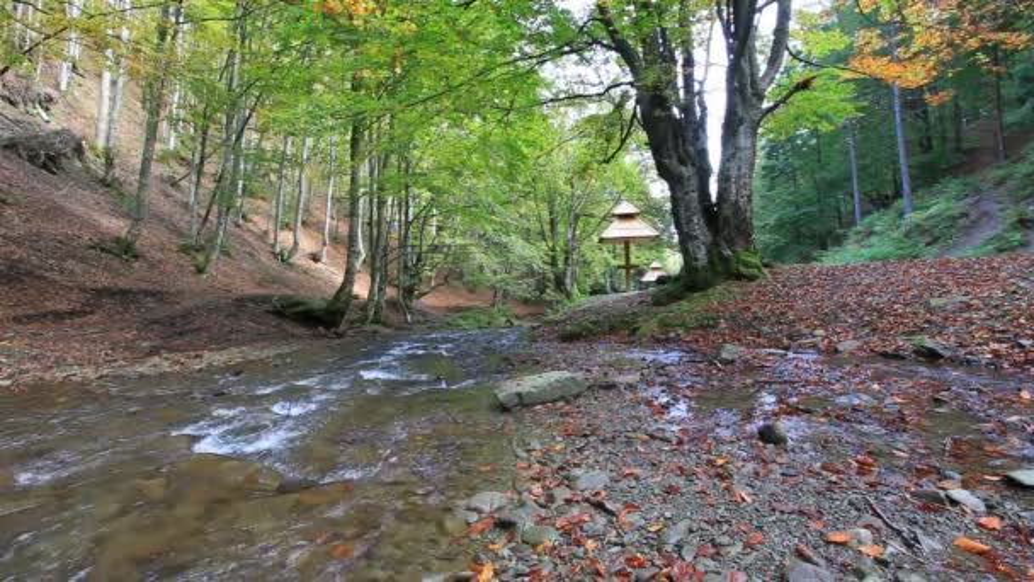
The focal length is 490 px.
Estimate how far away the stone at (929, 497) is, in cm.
247.5
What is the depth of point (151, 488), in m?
3.312
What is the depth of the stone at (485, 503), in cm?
296.5
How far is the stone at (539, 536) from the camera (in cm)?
256.1
